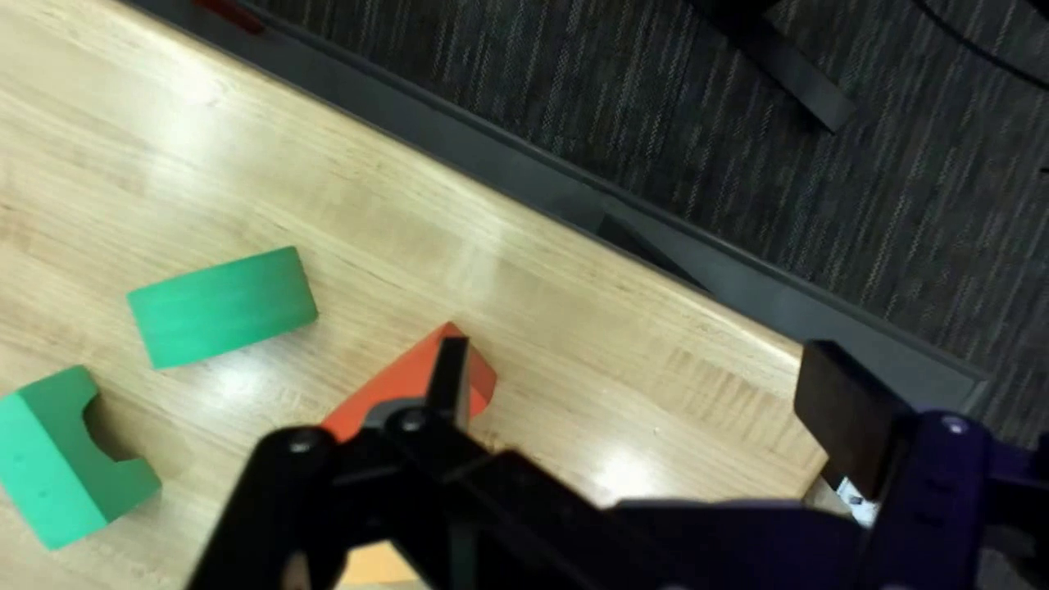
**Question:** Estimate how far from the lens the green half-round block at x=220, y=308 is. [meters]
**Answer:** ~0.255 meters

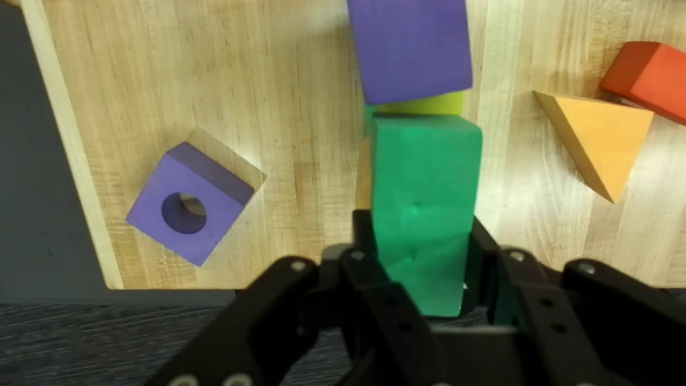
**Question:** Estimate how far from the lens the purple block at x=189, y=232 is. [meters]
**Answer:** ~0.339 meters

